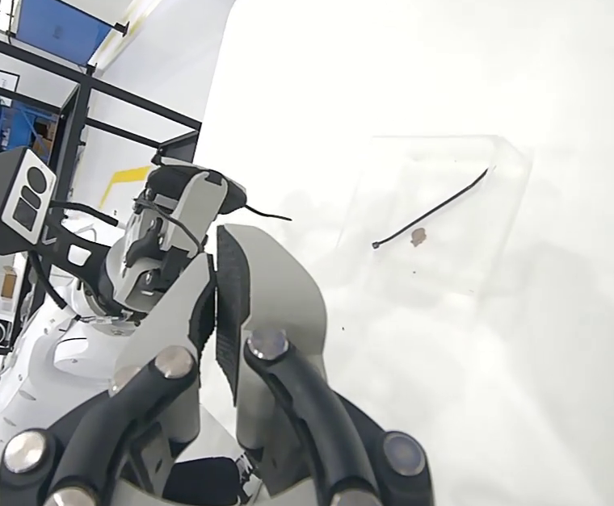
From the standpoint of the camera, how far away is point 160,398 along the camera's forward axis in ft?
0.247

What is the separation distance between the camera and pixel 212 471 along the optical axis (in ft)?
3.559

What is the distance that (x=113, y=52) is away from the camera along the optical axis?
13.066ft

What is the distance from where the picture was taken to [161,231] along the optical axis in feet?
0.783

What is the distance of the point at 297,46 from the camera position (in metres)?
0.477

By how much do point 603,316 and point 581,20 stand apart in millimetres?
183

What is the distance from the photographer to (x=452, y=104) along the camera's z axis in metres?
0.316

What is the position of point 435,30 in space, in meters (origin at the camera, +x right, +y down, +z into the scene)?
(0.106, -0.182, 0.339)

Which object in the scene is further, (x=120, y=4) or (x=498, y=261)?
(x=120, y=4)

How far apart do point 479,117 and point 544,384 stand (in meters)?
0.179

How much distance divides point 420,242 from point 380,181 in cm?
6.8

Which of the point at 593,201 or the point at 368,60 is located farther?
the point at 368,60

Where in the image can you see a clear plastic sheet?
[502,164]

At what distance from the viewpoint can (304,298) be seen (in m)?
0.095

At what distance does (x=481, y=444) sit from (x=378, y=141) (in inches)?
9.37

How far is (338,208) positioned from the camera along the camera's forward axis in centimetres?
37.7

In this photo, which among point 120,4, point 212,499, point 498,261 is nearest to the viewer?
point 498,261

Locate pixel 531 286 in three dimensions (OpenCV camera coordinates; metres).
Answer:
(0.131, 0.023, 0.257)
